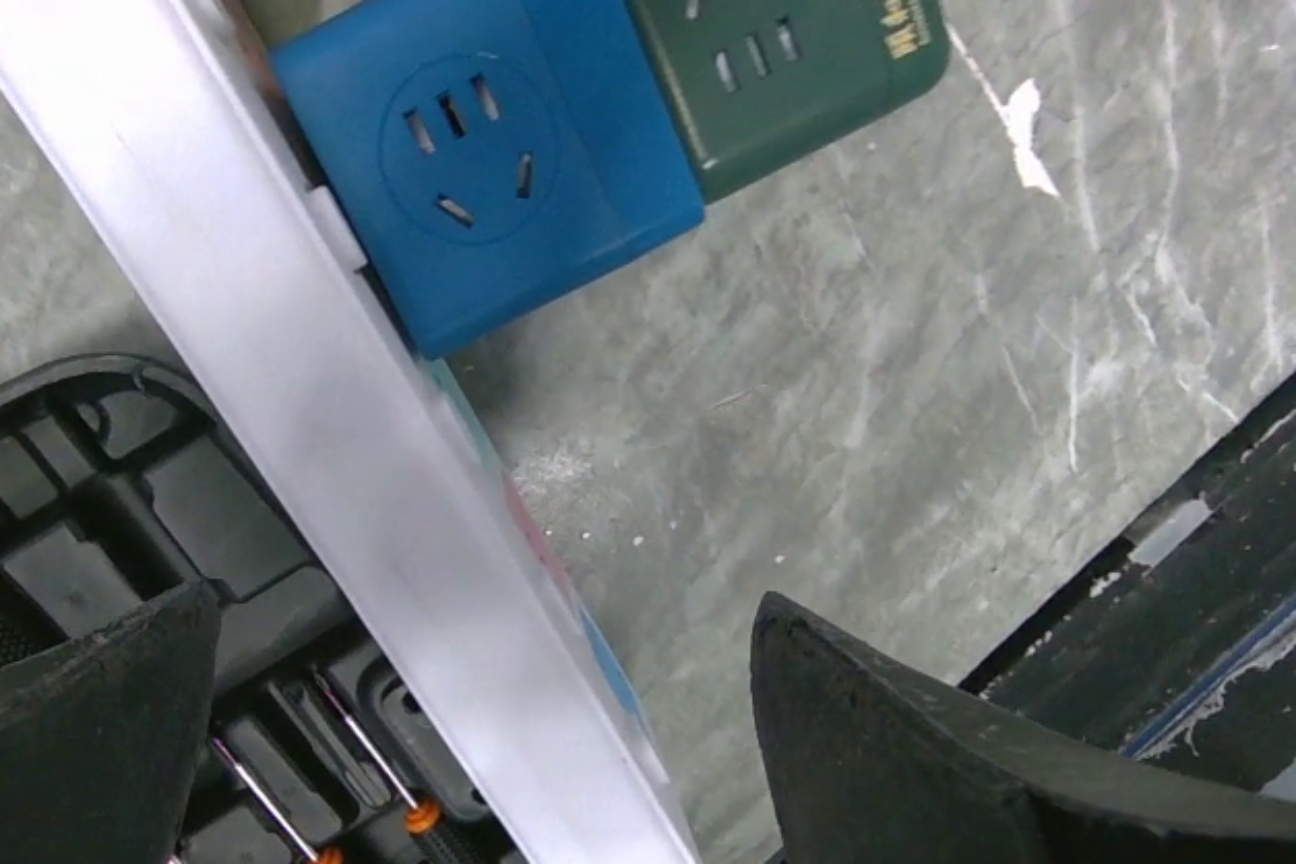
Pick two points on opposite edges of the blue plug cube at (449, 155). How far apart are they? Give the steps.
True span ≈ 5.8 cm
Opposite edges: (344, 208), (644, 58)
Span in the image = √((644 − 344)² + (208 − 58)²) = 335 px
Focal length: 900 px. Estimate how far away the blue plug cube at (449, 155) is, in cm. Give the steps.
Distance = focal length × true span ÷ span in the image = 900 × 5.8 ÷ 335 = 15.6 cm
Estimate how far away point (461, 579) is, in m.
0.160
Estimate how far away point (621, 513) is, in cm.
24.9
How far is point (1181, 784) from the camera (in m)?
0.072
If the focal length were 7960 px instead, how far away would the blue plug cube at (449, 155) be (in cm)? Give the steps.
Distance = focal length × true span ÷ span in the image = 7960 × 5.8 ÷ 335 = 137.8 cm
